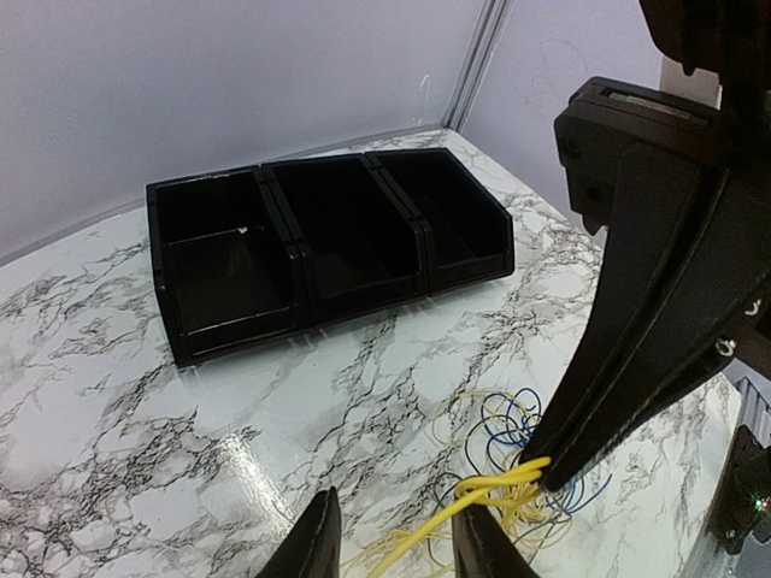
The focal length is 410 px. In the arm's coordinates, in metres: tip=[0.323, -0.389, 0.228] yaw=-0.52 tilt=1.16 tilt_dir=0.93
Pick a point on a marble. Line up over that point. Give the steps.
Marble: pixel (146, 469)
Where the gripper would land: (322, 558)
Offset right in the picture ≈ -0.143 m
Offset up in the picture ≈ 0.048 m
Picture right, in the arm's axes = (cos(yaw), sin(yaw)) = (cos(-0.52), sin(-0.52)) = (0.868, -0.497)
Picture up, in the arm's axes = (-sin(yaw), cos(yaw)) = (0.497, 0.868)
Move = offset right × picture right + offset up × picture up = -0.143 × (0.868, -0.497) + 0.048 × (0.497, 0.868) = (-0.100, 0.113) m
Target = tip + move = (0.323, -0.389) + (-0.100, 0.113) = (0.223, -0.276) m
Length of the move = √((-0.100)² + 0.113²) = 0.151 m
Lined up already (within 0.02 m)? 0.151 ≥ 0.02, so no
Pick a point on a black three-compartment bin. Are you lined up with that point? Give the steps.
Black three-compartment bin: pixel (374, 249)
Where the gripper would land: (322, 558)
Offset right in the picture ≈ 0.031 m
Offset up in the picture ≈ 0.318 m
Picture right, in the arm's axes = (cos(yaw), sin(yaw)) = (cos(-0.52), sin(-0.52)) = (0.868, -0.497)
Picture up, in the arm's axes = (-sin(yaw), cos(yaw)) = (0.497, 0.868)
Move = offset right × picture right + offset up × picture up = 0.031 × (0.868, -0.497) + 0.318 × (0.497, 0.868) = (0.185, 0.261) m
Target = tip + move = (0.323, -0.389) + (0.185, 0.261) = (0.508, -0.128) m
Length of the move = √(0.185² + 0.261²) = 0.320 m
Lined up (within 0.02 m)? 0.320 ≥ 0.02, so no
